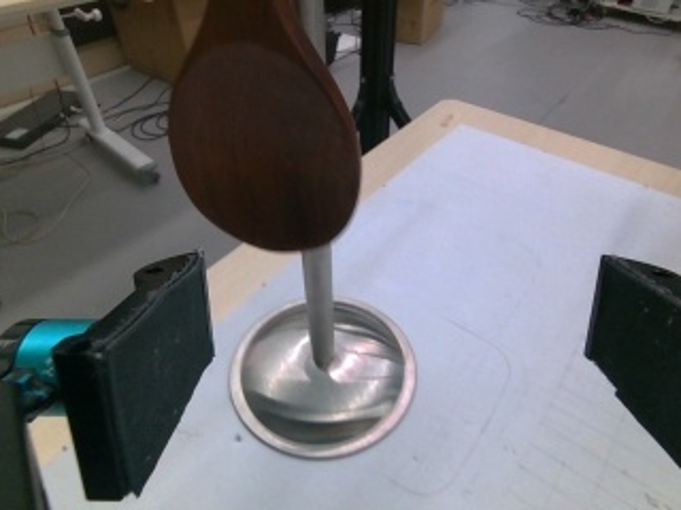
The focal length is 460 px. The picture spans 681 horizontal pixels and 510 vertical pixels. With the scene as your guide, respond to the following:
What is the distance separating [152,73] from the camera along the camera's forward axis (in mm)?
2271

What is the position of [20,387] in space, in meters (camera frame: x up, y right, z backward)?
(-0.018, -0.044, -0.065)

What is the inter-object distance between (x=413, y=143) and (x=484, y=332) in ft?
1.120

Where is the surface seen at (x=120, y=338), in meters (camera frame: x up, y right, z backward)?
(-0.012, -0.030, -0.065)

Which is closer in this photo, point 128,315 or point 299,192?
point 128,315

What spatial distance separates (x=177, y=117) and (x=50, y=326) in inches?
4.37

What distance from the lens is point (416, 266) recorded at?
458mm

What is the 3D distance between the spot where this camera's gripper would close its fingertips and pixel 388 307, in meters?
0.312

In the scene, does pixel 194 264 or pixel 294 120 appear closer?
pixel 194 264

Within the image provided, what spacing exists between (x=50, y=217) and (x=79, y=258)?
25.4 centimetres

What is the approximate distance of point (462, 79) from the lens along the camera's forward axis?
2.218 metres

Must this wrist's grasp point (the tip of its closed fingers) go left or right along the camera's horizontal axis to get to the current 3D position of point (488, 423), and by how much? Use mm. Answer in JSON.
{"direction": "right", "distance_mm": 97}

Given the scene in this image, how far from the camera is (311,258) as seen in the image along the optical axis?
0.918ft

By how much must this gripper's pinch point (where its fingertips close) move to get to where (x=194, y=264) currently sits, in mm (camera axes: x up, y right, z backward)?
(6, -42, 20)

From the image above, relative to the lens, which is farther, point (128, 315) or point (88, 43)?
point (88, 43)

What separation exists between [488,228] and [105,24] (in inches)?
94.34

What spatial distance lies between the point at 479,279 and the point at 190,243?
1144mm

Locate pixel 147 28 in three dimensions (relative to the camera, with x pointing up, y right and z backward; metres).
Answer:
(1.016, -0.861, -2.081)

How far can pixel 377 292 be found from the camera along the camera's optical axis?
43.6 centimetres

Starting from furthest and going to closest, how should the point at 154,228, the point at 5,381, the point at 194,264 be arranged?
the point at 154,228 > the point at 194,264 > the point at 5,381

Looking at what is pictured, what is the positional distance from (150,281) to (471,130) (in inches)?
25.00

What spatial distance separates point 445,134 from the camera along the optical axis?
66.5cm

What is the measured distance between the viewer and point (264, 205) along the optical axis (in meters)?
0.190

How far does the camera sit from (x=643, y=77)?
7.269ft

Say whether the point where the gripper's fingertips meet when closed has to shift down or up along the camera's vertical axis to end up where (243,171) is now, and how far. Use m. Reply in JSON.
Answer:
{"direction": "up", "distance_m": 0.040}

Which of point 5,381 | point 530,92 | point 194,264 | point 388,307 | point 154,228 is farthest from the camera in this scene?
point 530,92

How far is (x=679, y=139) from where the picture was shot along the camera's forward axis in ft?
5.911
